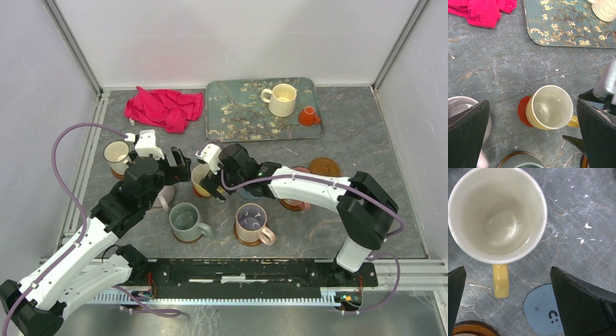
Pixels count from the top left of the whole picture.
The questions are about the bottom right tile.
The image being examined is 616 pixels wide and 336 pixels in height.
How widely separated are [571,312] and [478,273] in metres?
0.15

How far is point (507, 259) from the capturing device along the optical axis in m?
0.12

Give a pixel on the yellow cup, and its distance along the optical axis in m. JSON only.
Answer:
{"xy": [498, 217], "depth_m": 0.213}

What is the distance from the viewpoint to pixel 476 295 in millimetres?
220

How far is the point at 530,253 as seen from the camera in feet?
0.77

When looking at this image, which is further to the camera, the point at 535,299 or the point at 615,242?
the point at 615,242

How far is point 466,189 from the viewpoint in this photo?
0.391 feet

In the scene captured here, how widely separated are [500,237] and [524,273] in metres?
0.07

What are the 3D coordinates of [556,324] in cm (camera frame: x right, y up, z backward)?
(3.9, -11.6, -25.0)

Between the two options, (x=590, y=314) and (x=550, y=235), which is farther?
(x=550, y=235)

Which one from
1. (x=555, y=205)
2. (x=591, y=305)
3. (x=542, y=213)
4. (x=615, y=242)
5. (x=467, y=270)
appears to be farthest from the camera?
(x=615, y=242)

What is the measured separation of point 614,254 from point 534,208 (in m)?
0.18

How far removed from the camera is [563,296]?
120mm

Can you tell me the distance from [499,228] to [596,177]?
0.17 m

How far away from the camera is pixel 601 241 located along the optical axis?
0.841 ft

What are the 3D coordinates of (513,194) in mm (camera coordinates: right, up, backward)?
(-19, 60, -156)

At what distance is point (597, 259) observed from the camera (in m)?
0.26

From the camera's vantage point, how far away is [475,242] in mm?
139
